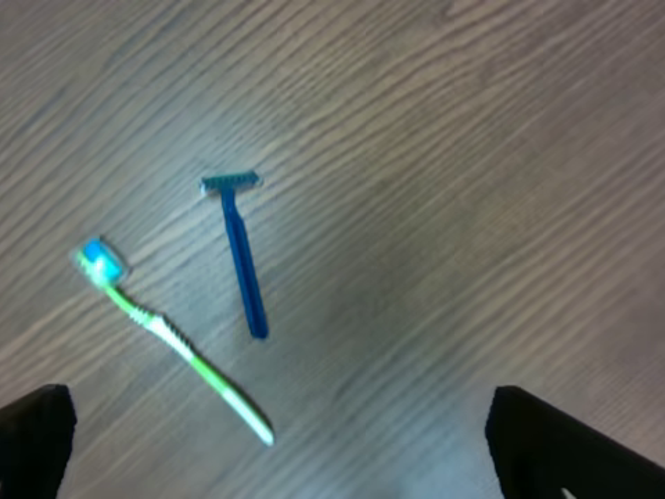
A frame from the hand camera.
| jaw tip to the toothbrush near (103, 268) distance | 24 cm |
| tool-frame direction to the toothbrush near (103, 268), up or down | down |
